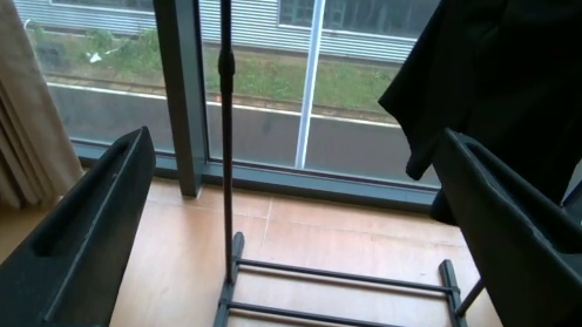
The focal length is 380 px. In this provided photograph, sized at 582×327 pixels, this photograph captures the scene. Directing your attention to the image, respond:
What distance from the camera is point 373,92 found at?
1314 mm

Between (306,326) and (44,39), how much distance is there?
126.6 cm

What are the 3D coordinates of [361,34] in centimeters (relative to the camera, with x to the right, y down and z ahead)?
(21.5, -39.3, 118.0)

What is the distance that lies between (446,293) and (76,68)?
4.831 feet

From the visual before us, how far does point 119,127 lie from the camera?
4.844ft

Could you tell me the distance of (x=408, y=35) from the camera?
1.173 m

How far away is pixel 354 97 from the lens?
4.370 ft

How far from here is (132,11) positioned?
1166 millimetres

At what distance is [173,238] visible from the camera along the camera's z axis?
1.353 metres

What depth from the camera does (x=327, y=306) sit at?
4.070 ft

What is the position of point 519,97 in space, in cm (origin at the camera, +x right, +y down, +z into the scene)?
(34.9, -10.1, 60.6)

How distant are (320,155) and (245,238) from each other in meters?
0.430

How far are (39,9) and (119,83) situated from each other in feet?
1.062

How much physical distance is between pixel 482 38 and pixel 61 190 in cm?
131.2

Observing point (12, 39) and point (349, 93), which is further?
point (349, 93)

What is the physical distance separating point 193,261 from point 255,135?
513 mm

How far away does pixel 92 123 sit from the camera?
146.4 cm

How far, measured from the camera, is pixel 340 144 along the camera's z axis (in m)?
1.473

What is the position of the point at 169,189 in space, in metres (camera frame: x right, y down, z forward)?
(-0.488, 0.104, 1.521)
